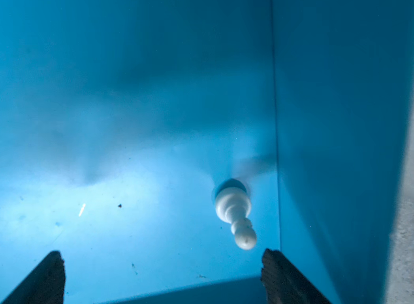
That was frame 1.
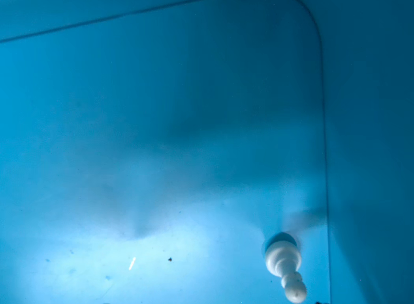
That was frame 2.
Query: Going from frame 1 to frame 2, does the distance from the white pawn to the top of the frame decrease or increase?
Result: Increase
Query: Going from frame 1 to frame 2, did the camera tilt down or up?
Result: Up
